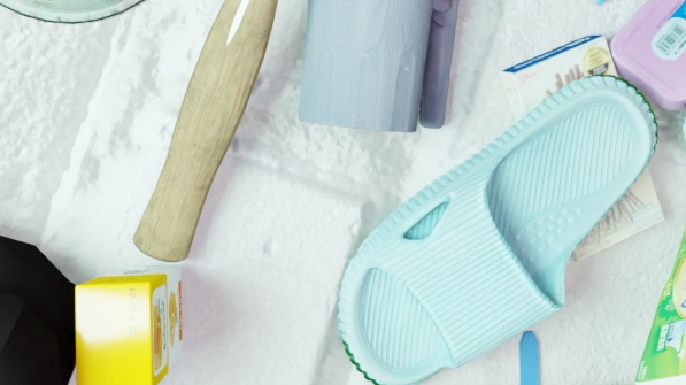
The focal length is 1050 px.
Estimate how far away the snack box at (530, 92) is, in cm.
77.9
